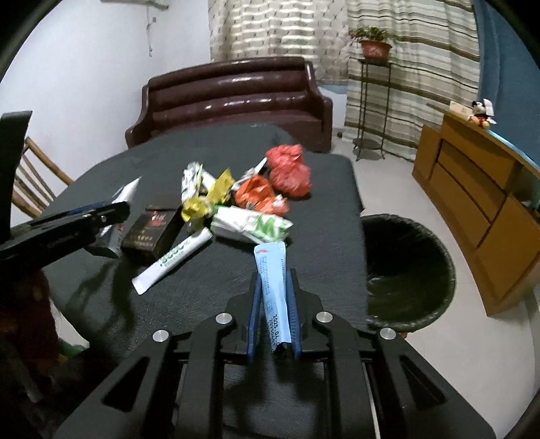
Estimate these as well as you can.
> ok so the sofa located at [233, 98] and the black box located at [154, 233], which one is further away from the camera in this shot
The sofa, it's more distant.
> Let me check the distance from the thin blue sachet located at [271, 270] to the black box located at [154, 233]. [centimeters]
About 12.7 cm, straight-line.
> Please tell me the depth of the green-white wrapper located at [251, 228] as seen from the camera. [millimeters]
Depth: 167 mm.
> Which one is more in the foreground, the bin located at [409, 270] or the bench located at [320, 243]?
That would be the bench.
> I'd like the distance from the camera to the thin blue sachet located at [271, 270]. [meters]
Maybe 0.116 m.
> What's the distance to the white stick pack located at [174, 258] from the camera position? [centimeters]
It's about 16.4 cm away.
